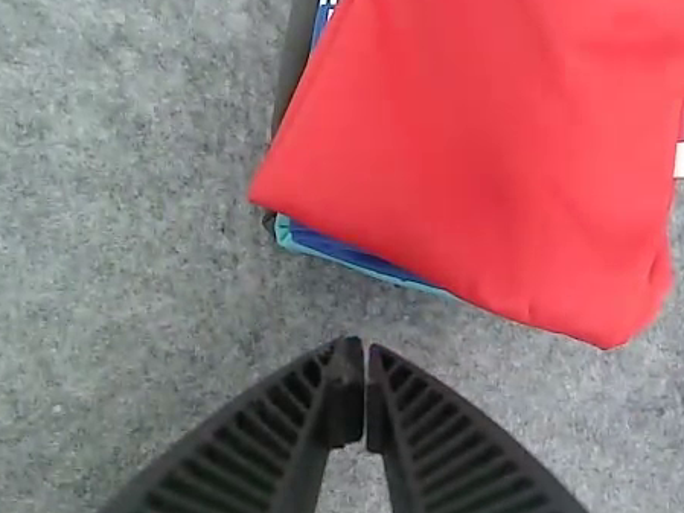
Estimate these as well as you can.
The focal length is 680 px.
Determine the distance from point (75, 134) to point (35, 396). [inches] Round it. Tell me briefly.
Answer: Around 4 inches, point to point.
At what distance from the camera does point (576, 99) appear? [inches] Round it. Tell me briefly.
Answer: Estimated at 9 inches.
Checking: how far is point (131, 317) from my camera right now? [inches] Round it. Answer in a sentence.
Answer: It's 11 inches away.
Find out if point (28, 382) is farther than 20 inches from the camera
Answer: No.
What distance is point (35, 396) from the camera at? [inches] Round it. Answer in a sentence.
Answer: The camera is 10 inches from point (35, 396).
